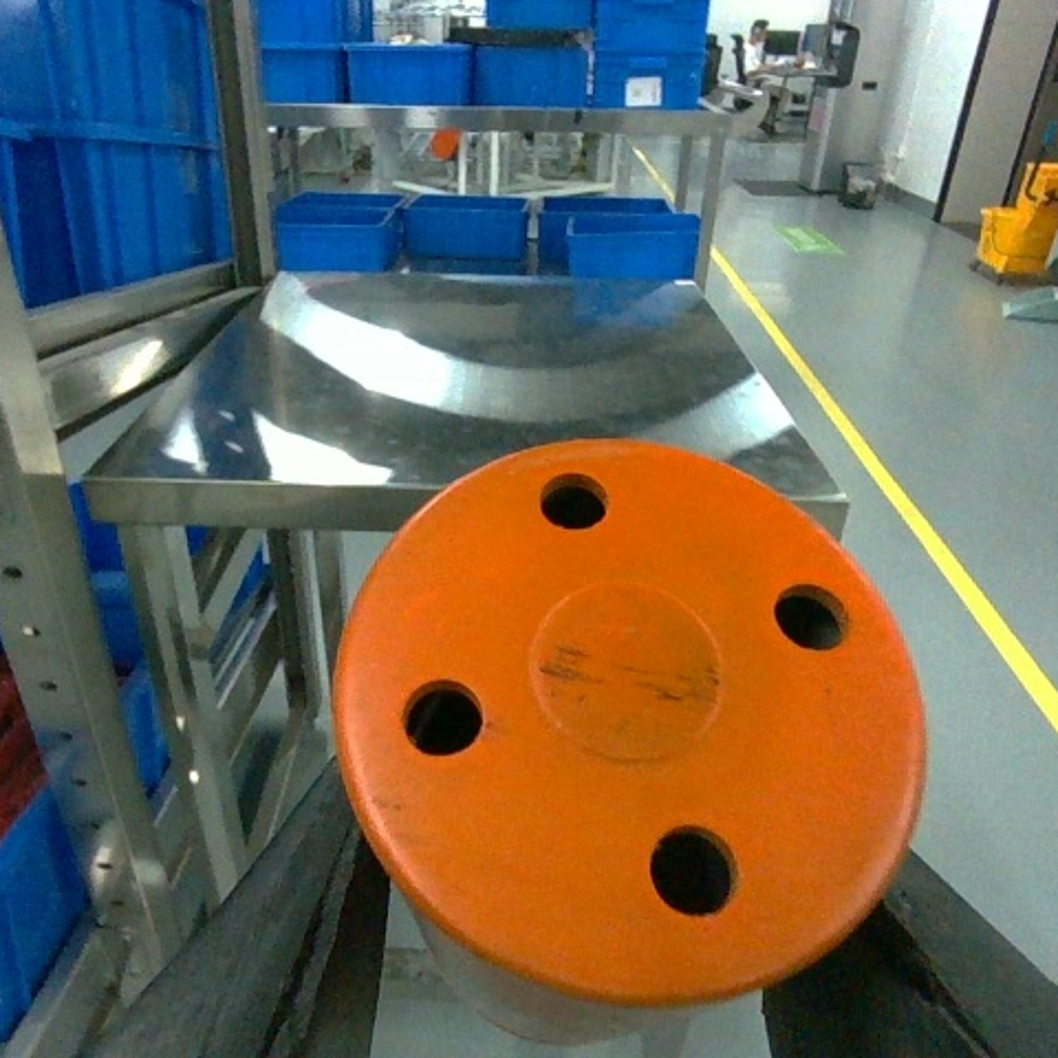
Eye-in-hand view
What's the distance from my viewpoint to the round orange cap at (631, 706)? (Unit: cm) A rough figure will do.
~6cm.
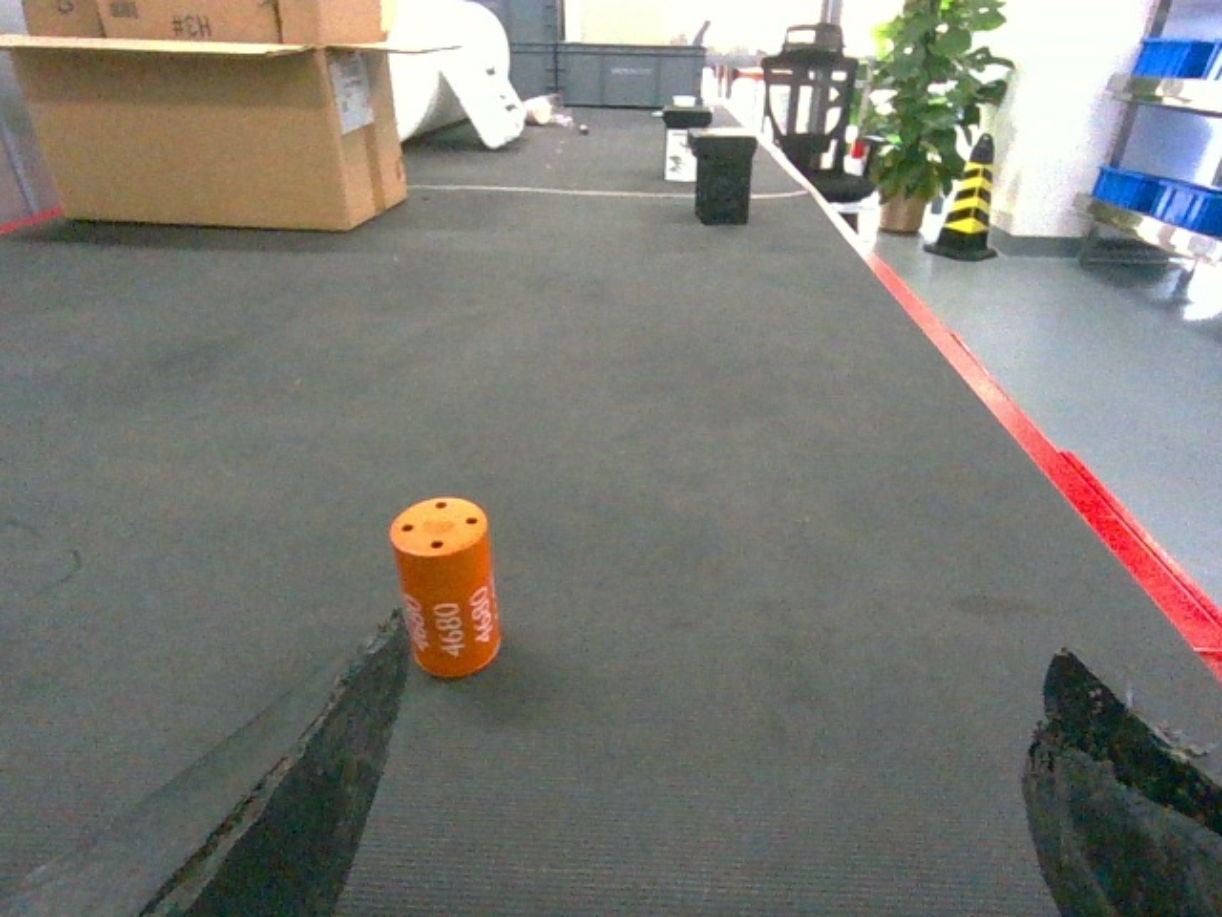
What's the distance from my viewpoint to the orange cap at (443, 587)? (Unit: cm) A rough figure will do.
~35cm.
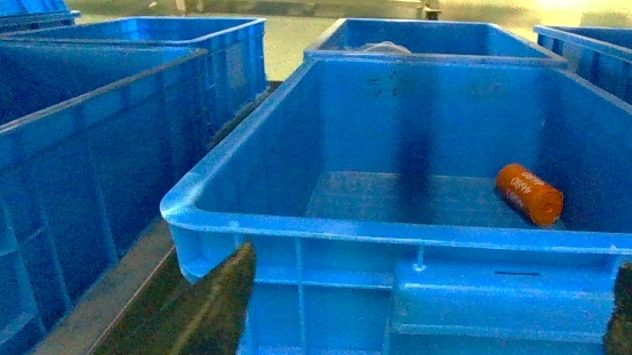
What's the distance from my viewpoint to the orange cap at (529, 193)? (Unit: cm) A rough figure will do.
~50cm.
